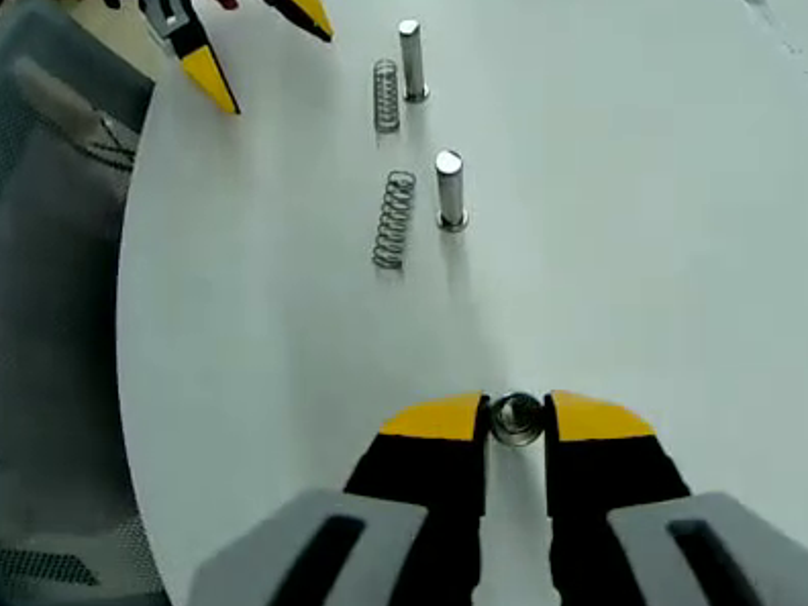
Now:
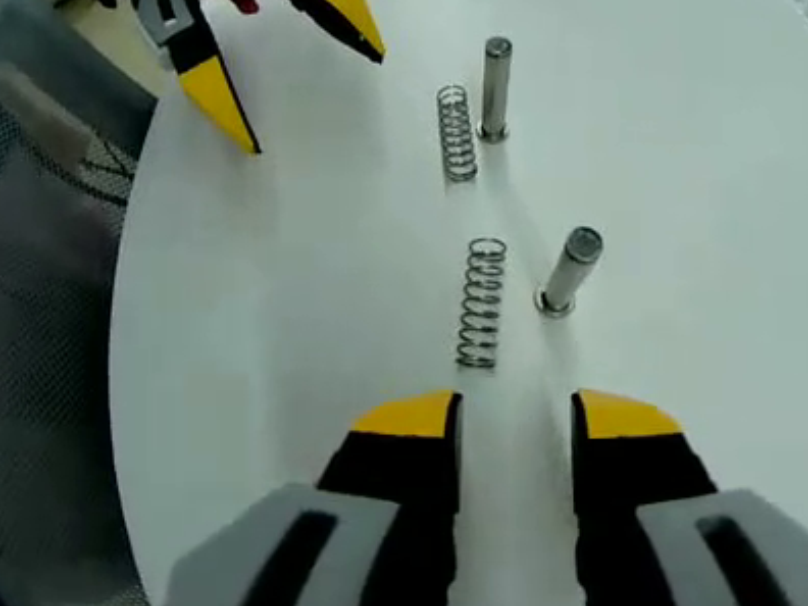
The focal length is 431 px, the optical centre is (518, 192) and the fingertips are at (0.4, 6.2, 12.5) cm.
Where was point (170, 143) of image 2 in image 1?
[168, 118]
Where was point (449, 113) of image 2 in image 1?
[381, 81]
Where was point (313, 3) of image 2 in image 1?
out of view
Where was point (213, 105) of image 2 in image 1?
[207, 82]
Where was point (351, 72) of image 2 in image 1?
[311, 50]
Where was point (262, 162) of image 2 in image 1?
[242, 122]
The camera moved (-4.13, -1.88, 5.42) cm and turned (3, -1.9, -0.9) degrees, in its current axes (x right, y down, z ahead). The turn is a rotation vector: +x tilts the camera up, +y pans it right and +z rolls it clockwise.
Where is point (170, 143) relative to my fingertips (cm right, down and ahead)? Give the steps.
In image 1: (168, 118)
Lens distortion: too large to triangulate
Estimated depth ~ 19.8 cm
Right of the camera ~ -21.2 cm
Down from the camera ~ -3.0 cm
From the fingertips = (right, down, depth) - fingertips = (-21.2, -3.0, 19.8) - (0.4, 6.2, 12.5) = (-21.6, -9.2, 7.3) cm
Between the fingers? no
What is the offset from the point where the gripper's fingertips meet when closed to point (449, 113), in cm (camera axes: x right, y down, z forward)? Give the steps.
In image 1: (381, 81)
Lens distortion: too large to triangulate
Estimated depth ~ 21.6 cm
Right of the camera = (x - centre x) * depth / focal length = (449 - 518) * 21.6 / 431 = -3.5 cm
Down from the camera = (y - centre y) * depth / focal length = (113 - 192) * 21.6 / 431 = -4.0 cm
From the fingertips = (right, down, depth) - fingertips = (-3.5, -4.0, 21.6) - (0.4, 6.2, 12.5) = (-3.9, -10.2, 9.1) cm
Between the fingers? no
